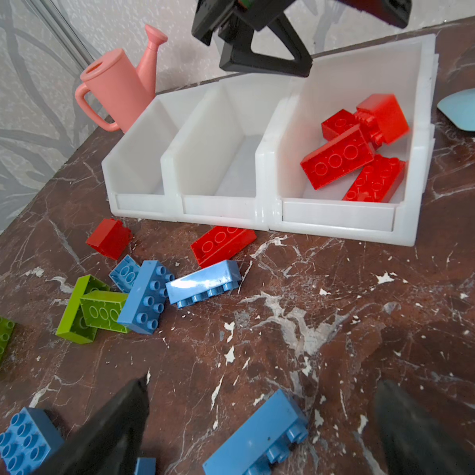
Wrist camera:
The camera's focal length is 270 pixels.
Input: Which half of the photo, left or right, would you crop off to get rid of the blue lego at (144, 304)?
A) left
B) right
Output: A)
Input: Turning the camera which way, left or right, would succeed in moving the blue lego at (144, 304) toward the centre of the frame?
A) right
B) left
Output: B)
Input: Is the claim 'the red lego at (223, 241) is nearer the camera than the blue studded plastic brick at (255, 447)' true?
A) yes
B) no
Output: B)
